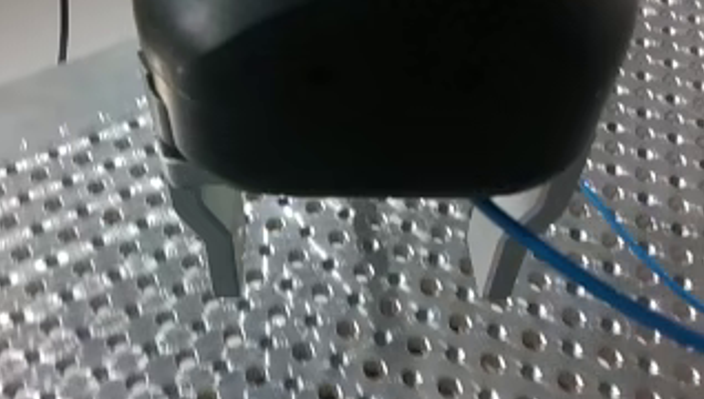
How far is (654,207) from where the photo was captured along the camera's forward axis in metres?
0.31

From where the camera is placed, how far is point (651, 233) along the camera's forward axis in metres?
0.30

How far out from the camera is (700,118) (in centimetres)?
34.6

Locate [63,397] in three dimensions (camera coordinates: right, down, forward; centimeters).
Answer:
(-10.7, 7.3, 24.0)

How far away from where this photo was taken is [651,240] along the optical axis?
11.70 inches

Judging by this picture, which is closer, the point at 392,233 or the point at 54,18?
the point at 392,233

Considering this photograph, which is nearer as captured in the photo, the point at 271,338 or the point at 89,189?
the point at 271,338

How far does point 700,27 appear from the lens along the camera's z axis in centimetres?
39.2

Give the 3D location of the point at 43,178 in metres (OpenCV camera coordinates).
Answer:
(-0.143, -0.010, 0.306)

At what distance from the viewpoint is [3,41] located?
379 mm

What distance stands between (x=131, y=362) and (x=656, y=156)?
254mm

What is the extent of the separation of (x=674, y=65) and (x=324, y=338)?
0.808 ft

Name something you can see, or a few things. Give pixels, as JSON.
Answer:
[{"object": "cable", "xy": [634, 309]}]

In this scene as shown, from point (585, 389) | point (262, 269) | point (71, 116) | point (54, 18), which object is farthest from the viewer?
point (54, 18)

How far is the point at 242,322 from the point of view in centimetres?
26.3

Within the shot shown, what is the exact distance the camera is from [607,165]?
0.33 metres

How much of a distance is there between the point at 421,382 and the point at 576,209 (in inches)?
4.49

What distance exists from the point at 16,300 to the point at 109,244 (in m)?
0.04
